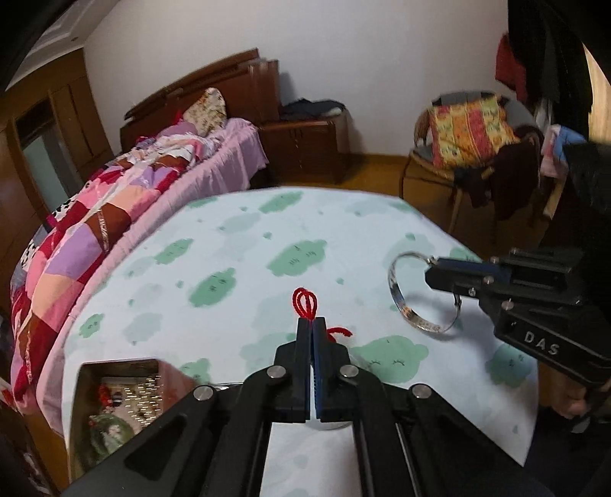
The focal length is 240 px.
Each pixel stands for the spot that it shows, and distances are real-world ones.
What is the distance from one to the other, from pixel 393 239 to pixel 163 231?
0.374 m

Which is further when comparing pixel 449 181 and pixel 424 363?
pixel 449 181

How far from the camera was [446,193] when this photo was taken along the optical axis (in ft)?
4.073

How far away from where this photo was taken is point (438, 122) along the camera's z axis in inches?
32.39

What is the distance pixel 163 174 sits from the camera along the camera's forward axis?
94.5 centimetres

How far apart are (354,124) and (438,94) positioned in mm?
707

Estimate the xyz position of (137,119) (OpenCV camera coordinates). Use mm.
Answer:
(-1803, -1514, 1631)

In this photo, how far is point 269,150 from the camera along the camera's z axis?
1.469 metres

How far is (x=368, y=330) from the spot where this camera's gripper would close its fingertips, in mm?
91

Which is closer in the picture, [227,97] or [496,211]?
[496,211]

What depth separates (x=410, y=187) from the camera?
1.328 m

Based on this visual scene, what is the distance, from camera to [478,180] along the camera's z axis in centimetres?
63.9

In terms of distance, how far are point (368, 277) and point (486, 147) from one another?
883 millimetres

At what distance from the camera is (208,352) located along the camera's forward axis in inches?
8.17

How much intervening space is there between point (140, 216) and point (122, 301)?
0.721m

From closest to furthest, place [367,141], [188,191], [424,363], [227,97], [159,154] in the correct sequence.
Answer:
[424,363] < [188,191] < [159,154] < [227,97] < [367,141]

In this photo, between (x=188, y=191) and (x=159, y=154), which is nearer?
(x=188, y=191)

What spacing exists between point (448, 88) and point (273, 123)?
1.299 m

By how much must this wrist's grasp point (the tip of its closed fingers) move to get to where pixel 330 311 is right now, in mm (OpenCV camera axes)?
(21, 11, 90)

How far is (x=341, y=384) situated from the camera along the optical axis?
75mm

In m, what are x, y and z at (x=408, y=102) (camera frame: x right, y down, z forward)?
(0.718, -1.158, 1.286)

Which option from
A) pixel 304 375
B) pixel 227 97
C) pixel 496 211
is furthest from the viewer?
pixel 227 97

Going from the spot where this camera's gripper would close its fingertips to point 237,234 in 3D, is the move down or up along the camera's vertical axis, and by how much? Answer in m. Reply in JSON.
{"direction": "up", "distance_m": 0.076}

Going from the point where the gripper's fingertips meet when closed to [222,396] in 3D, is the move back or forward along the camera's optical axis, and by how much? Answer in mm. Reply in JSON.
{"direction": "back", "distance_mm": 63}

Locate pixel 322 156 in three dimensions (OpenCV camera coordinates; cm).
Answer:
(9.3, -69.4, 141.3)

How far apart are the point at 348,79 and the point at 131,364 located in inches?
72.96

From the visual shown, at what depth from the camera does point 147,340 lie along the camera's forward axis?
0.222 metres
